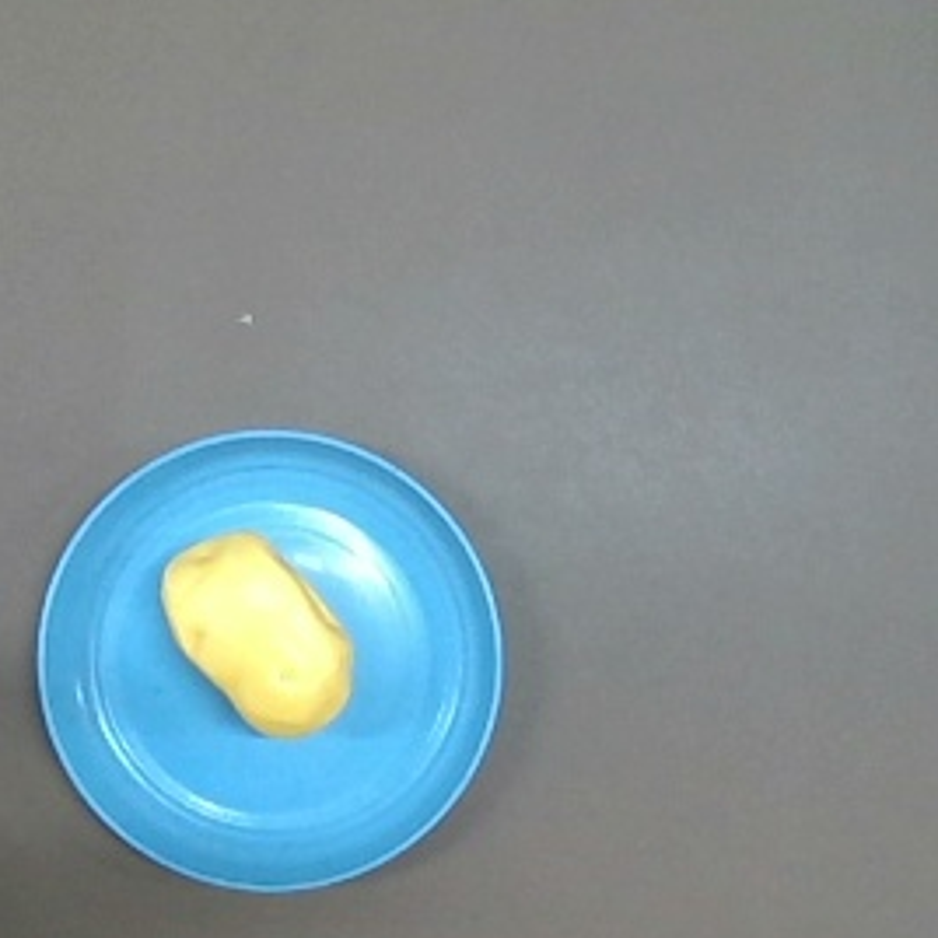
Question: 100 mm wide hole, the potato at pixel (253, 624) pass or not
Answer: Yes.

Question: From this photo, how wide is the plate at pixel (215, 799), in millimeters?
Answer: 197

Question: How long is the potato at pixel (253, 624) in reality, in millimeters?
Answer: 92

